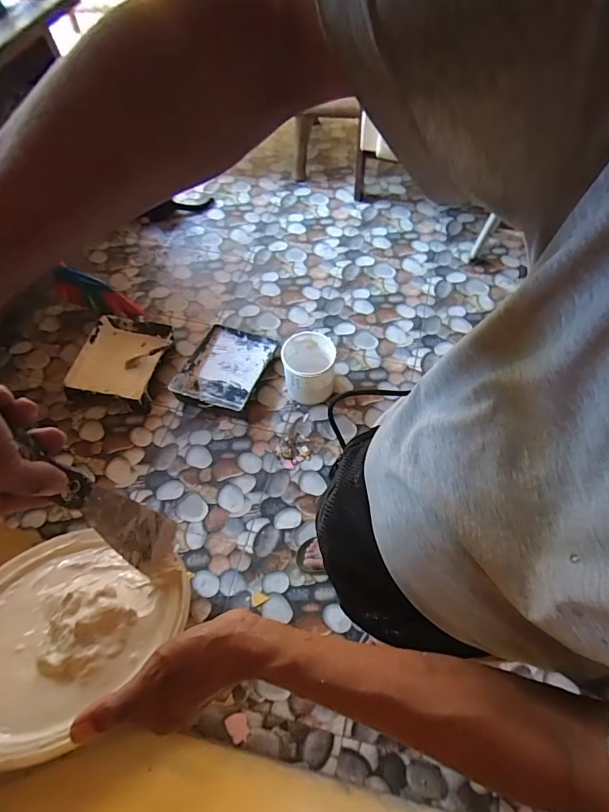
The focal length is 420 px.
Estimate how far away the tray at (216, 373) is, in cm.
159.4
